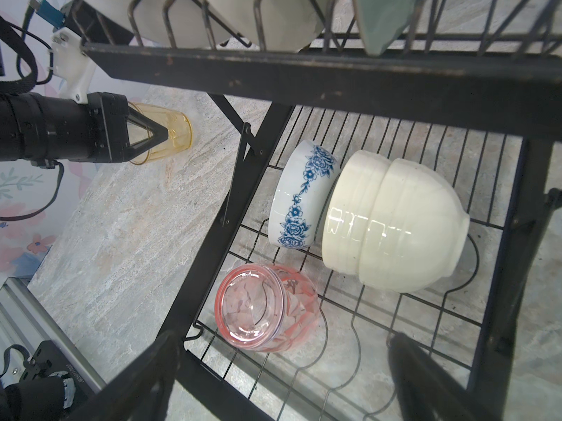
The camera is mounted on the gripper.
In the camera's picture, would you move the gripper up or down to point at the amber tumbler @ (174, 127)? up
Measured only along the gripper's pointing direction, how far away from the fingertips is the blue-patterned bowl @ (300, 196) in inches? Just the number. 5.0
Fingertips to the pink tumbler @ (263, 306), what's the distance in inches? Just the number. 3.9
Along the direction of approach, how far does the amber tumbler @ (174, 127) lie ahead of the tips in inches? Just the number. 12.7
If I want the jaws centered on the blue-patterned bowl @ (300, 196) vertically in the wrist view, how far up or down do I go in inches? up 0.2
